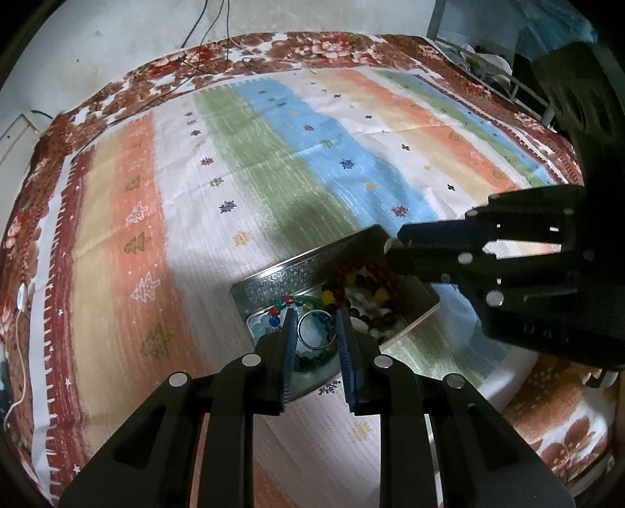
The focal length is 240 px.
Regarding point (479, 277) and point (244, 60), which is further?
point (244, 60)

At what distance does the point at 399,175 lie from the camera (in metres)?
0.342

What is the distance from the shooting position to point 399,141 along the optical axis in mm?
402

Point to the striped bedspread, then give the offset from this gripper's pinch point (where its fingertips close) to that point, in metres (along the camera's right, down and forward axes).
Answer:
(274,164), offset (-0.064, -0.176, 0.207)

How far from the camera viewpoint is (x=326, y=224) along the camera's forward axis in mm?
287

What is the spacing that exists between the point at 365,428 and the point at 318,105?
563mm

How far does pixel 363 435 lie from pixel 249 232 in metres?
0.246

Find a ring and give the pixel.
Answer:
(315, 330)

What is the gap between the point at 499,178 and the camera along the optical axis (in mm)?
395

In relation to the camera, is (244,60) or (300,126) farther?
(244,60)

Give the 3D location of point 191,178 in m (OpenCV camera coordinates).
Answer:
(-0.190, -0.121, 0.314)

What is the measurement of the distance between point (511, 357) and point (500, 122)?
0.866 meters

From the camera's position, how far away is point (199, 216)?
0.915 feet

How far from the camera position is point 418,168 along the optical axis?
0.364 metres

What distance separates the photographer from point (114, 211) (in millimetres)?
274

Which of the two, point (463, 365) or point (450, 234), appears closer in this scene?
point (450, 234)

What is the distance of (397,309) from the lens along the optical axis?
224 mm

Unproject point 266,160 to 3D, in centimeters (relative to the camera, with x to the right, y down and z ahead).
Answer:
(-7.7, -15.1, 34.3)

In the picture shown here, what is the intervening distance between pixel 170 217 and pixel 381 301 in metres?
0.281
